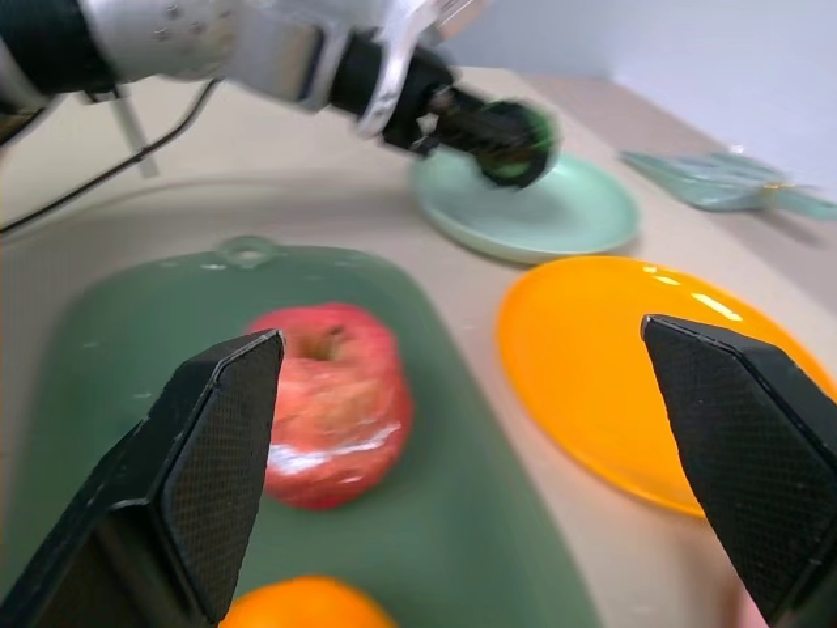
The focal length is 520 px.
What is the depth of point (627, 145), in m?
0.605
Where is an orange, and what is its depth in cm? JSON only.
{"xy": [309, 601], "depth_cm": 14.3}
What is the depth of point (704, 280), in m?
0.397
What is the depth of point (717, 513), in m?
0.077
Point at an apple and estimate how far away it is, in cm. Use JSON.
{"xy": [344, 404], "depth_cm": 18.6}
